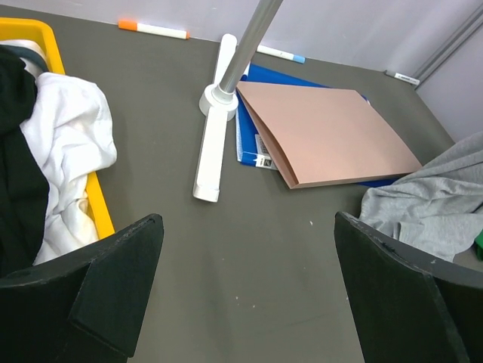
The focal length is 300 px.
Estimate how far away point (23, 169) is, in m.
0.221
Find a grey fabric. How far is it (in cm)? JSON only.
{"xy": [430, 209], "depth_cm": 44.0}
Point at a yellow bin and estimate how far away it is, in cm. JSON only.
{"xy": [35, 30], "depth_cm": 35.3}
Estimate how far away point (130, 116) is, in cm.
40.9
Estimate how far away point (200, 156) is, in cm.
39.2
